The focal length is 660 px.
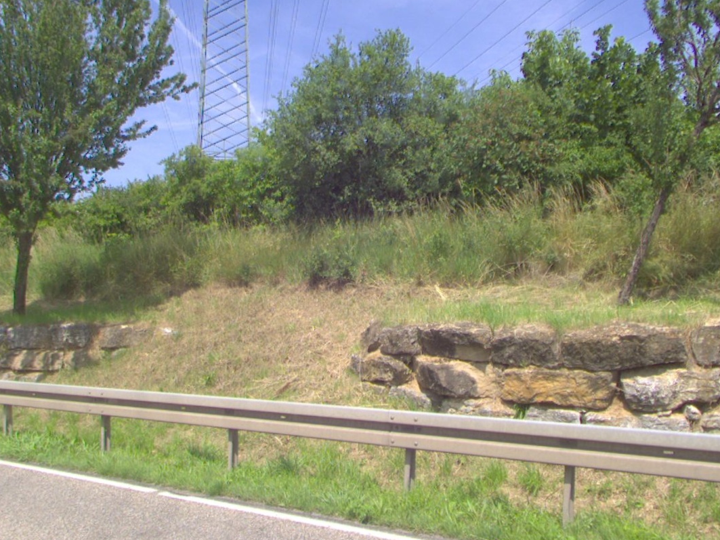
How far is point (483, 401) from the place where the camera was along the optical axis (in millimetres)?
7485

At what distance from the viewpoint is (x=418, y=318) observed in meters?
8.92

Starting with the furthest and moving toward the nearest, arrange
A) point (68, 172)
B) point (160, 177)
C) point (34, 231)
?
1. point (160, 177)
2. point (68, 172)
3. point (34, 231)

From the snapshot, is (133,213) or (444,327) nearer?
(444,327)

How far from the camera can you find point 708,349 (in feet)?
21.3

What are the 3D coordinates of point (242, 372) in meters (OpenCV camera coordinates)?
(-1.84, 1.53, 10.21)

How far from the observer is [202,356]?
36.1ft

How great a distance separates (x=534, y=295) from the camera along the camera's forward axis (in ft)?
32.1

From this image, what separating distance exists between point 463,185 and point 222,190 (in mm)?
8008

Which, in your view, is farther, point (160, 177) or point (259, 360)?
point (160, 177)

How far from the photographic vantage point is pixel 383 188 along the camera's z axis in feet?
45.6

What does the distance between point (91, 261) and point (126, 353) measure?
5173 mm

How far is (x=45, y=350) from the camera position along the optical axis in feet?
40.0

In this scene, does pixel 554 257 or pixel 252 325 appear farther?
pixel 252 325

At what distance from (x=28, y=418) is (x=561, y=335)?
8479mm

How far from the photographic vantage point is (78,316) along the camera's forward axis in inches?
493

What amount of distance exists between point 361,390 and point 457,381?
1.63 metres

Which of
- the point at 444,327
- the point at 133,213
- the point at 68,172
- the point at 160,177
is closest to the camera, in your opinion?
the point at 444,327

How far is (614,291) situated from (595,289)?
268 mm

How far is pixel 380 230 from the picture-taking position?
12555 mm

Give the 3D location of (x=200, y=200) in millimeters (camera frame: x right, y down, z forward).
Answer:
(-4176, -1754, 17436)

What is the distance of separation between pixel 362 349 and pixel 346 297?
86.4 inches

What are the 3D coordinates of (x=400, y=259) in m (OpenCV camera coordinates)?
(0.70, -0.17, 11.67)
